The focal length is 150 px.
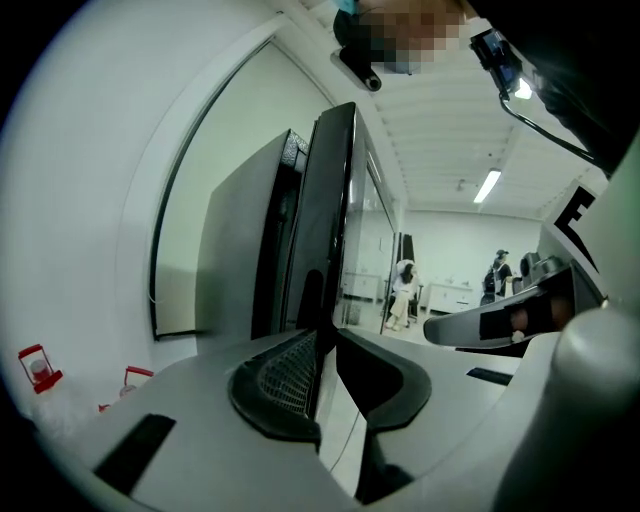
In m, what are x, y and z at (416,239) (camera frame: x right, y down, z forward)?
(2.533, -0.431, 3.670)

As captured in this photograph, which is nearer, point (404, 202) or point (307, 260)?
point (307, 260)

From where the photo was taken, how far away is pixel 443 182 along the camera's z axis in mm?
2635

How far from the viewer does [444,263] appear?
10.641ft

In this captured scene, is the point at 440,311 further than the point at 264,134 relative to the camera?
Yes

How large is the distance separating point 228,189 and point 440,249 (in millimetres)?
4495

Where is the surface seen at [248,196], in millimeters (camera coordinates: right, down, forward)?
(-93, -74, 171)

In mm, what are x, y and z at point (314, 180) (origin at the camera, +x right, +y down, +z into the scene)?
(-6, -59, 111)

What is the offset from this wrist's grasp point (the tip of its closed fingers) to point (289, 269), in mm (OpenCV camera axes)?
(-33, -43, 3)

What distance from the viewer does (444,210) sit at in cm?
338.5

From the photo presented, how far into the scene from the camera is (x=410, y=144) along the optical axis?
200.0 cm

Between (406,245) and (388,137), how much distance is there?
7.773ft

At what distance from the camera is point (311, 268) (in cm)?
10.6

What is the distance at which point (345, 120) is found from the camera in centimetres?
10.7

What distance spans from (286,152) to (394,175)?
3.383 metres

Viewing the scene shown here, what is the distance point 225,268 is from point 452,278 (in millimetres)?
4504

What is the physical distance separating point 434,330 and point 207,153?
0.985m

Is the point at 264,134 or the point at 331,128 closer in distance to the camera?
the point at 331,128

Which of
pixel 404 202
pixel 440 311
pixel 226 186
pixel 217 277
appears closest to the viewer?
pixel 217 277

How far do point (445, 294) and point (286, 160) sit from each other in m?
4.425

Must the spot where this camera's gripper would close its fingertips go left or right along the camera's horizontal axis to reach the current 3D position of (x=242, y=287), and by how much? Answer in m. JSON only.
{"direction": "left", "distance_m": 0.097}

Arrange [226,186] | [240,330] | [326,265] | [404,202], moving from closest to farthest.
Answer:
1. [326,265]
2. [240,330]
3. [226,186]
4. [404,202]

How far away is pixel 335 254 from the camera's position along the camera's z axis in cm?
10.1

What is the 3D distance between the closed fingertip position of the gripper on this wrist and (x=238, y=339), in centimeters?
12.7

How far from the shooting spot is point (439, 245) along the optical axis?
3.373 m

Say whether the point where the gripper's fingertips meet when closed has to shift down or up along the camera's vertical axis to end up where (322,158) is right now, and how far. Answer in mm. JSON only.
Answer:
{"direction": "up", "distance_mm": 133}

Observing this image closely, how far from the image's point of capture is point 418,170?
2.575m
